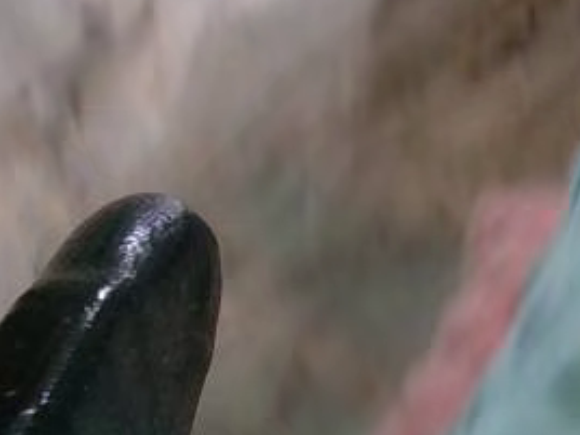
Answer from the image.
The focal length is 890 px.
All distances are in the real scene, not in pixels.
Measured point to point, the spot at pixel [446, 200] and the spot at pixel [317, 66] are 205 millimeters apart.
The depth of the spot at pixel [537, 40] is 933 millimeters.
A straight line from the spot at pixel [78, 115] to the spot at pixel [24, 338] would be 776 millimeters long.
